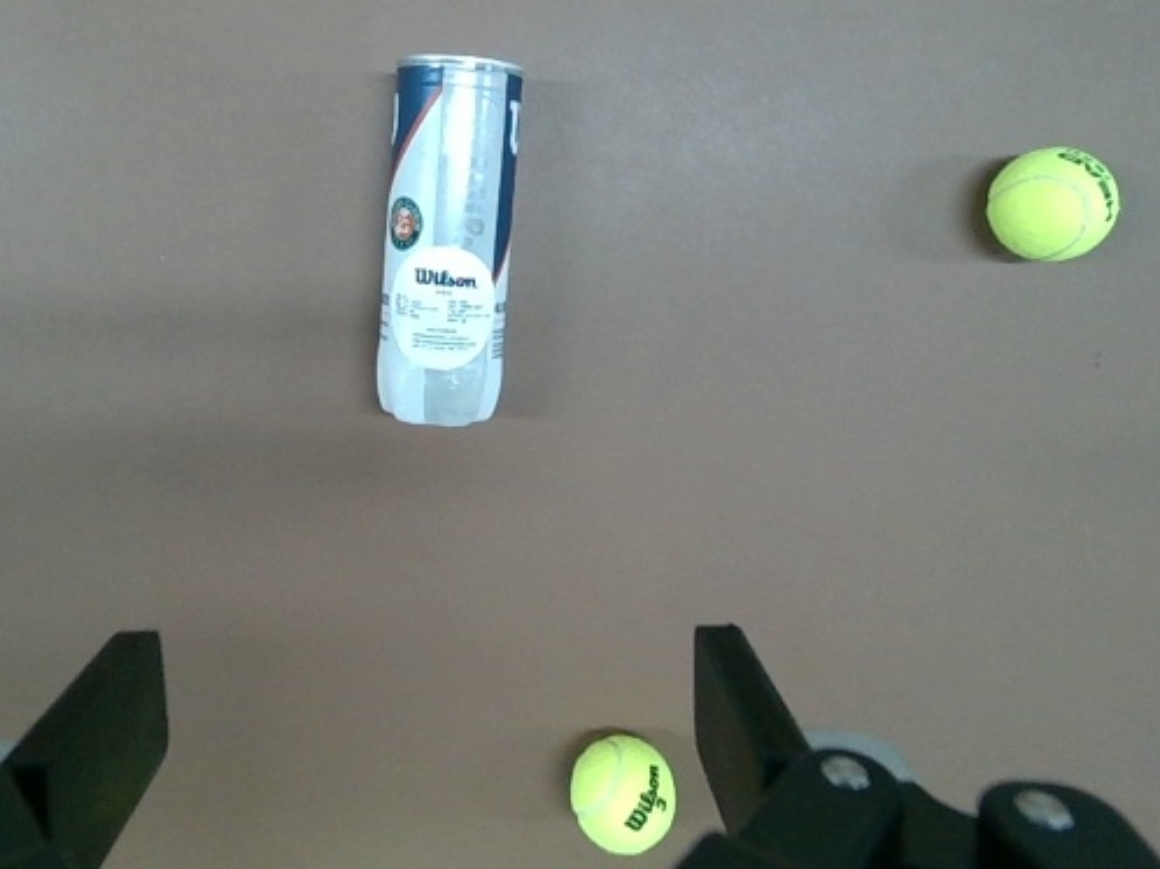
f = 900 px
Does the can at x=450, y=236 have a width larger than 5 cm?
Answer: Yep
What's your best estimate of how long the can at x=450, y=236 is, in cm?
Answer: 20.9 cm
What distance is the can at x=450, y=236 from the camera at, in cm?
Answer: 50.6 cm
